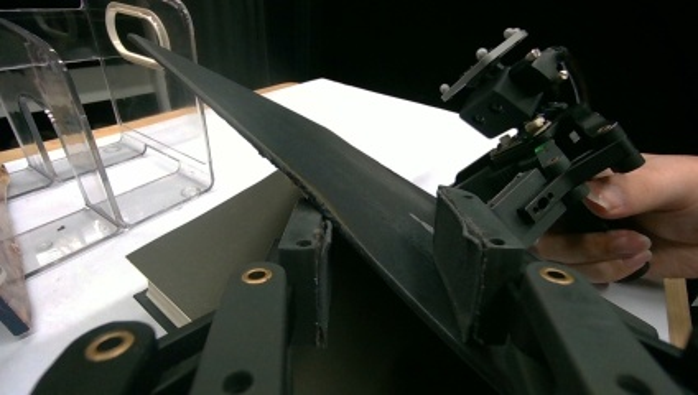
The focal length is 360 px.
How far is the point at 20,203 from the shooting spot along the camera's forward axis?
27.0 centimetres

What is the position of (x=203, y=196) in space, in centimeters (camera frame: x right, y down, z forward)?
(-12.3, -0.1, 29.9)

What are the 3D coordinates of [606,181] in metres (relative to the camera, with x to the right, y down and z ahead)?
(0.123, -0.008, 0.170)

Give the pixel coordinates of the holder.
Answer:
(99, 148)

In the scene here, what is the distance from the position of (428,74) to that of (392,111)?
883mm

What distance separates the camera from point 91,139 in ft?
0.698

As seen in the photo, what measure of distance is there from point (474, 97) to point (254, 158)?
225 mm

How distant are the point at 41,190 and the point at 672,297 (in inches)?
18.75

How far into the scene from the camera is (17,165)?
307 millimetres

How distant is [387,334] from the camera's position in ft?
0.569

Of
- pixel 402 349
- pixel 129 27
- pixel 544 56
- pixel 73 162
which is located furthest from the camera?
pixel 129 27

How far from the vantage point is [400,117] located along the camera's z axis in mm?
502

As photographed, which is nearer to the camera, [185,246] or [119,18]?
[185,246]

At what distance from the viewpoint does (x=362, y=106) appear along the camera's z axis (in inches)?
20.89

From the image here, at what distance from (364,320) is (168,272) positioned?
10.1 centimetres

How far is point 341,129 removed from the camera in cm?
45.0

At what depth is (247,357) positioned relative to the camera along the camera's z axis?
1.99 inches

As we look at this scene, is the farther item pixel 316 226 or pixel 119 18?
pixel 119 18
